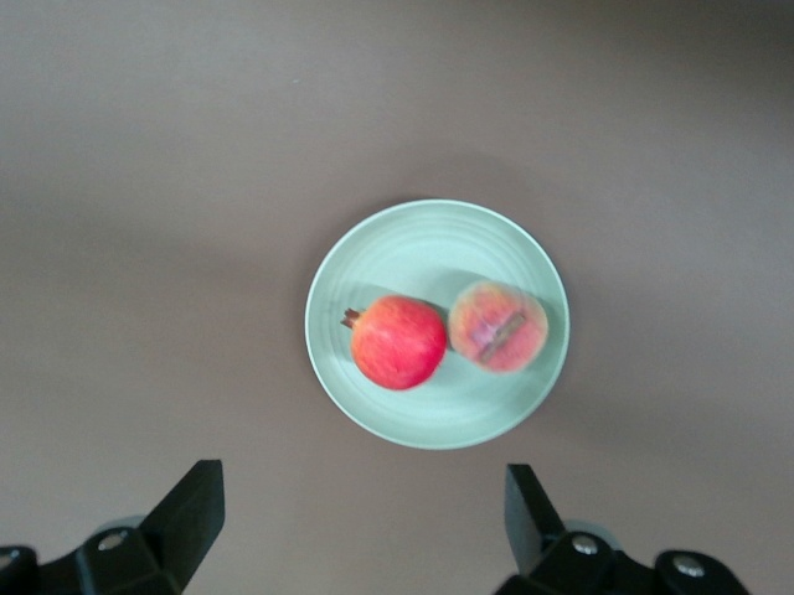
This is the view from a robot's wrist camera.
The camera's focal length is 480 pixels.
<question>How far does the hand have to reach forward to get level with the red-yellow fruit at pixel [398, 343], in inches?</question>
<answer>7.9</answer>
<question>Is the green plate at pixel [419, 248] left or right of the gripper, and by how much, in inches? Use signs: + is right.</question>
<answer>1.2</answer>
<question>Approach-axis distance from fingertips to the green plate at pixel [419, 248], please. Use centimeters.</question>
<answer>25.8</answer>
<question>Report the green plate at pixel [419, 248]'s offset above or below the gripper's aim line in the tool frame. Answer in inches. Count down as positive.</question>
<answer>-2.9</answer>
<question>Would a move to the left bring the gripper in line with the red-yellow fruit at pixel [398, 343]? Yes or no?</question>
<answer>no</answer>
